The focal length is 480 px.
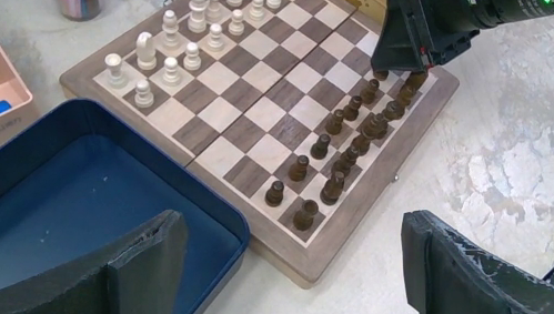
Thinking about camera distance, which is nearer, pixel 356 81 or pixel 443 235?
pixel 443 235

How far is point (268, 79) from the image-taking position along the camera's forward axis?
0.47m

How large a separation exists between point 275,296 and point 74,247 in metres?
0.16

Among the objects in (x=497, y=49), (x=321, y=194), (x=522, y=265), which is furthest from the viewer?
(x=497, y=49)

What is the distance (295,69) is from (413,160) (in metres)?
0.15

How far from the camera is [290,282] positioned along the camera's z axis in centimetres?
40.2

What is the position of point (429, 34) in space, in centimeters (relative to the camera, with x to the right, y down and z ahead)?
(12.6, -10.1, 38.0)

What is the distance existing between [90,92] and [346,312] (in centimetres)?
29.0

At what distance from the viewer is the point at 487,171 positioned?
488 millimetres

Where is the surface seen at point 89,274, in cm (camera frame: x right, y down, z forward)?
(-3.5, 2.2, 9.5)

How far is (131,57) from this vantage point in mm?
457

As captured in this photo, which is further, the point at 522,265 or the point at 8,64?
the point at 522,265

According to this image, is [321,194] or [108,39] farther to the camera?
[108,39]

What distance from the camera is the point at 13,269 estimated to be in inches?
14.81

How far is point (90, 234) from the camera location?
1.299 ft

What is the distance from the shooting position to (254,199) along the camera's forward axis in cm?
40.5

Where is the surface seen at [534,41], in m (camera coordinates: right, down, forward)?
(0.346, -0.155, 0.603)

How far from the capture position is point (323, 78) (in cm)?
48.0

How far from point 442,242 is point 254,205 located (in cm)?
29.6

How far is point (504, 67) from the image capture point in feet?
1.87

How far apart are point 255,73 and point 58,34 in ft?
0.66

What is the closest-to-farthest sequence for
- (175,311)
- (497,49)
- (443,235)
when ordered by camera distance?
(443,235)
(175,311)
(497,49)

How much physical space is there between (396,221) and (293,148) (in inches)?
4.71
